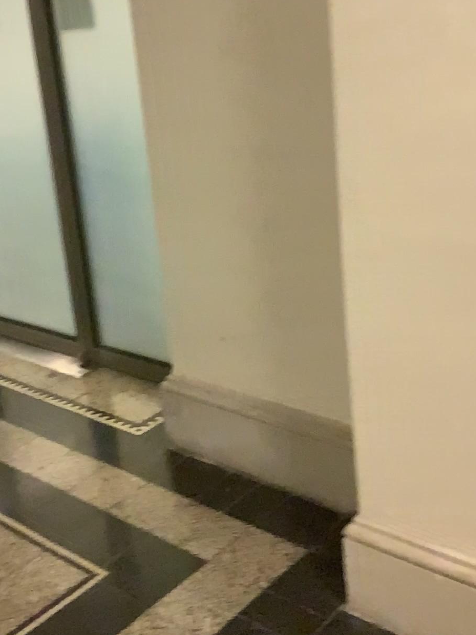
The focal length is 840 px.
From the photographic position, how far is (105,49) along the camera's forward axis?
3215 mm

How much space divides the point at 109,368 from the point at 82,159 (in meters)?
0.93

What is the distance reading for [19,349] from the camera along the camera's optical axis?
159 inches

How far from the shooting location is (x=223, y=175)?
2.57 metres

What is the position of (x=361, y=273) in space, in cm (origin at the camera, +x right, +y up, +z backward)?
(28, 10, -193)

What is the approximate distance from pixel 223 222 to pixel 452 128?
3.56 ft

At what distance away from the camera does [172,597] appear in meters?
2.30

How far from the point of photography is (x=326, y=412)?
8.56 feet

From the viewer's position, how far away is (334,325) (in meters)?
2.50

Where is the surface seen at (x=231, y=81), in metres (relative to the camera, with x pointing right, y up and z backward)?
(-0.02, 0.70, -2.44)

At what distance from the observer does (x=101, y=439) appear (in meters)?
3.15

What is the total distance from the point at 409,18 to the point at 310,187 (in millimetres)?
792

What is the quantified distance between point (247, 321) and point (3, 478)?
102 centimetres

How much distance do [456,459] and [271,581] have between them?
2.31 feet

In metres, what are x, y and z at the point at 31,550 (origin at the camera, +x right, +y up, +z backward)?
(-0.62, -0.69, -2.55)

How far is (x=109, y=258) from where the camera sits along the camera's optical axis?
3.59 meters

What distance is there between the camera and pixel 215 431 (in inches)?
115
